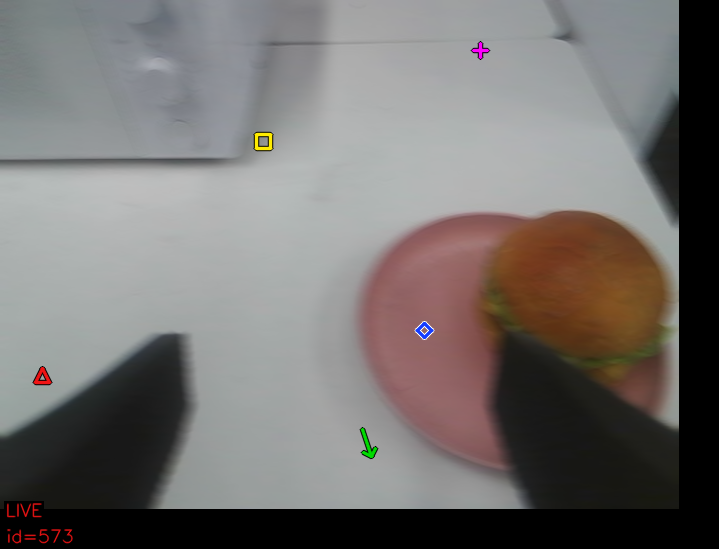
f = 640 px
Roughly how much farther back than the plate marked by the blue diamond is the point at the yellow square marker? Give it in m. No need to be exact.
0.16
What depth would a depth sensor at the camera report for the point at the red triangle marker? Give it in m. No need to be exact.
0.10
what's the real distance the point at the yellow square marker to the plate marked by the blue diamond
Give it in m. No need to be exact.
0.25
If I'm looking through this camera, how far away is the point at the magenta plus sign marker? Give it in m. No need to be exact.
0.65
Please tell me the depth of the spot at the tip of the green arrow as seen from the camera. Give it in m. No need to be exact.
0.35
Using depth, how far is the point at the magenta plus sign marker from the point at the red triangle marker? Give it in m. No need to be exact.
0.62
